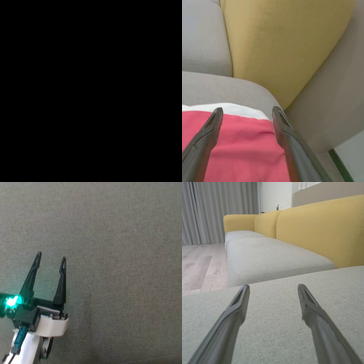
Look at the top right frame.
Q1. Which one is more distant from the lens: the surface at (289, 6) or the surface at (347, 94)?
A. the surface at (347, 94)
B. the surface at (289, 6)
A1. A

Q2. Would you say the grey wall located at (361, 83) sits under 58cm away from the camera?
A. Yes
B. No
A2. A

Q3. Distance, the surface at (305, 147) to the grey wall located at (361, 83)?
A. 89.1cm
B. 43.4cm
A3. B

Q4. What is the depth value of the surface at (342, 117)?
A. 46.3cm
B. 23.5cm
A4. A

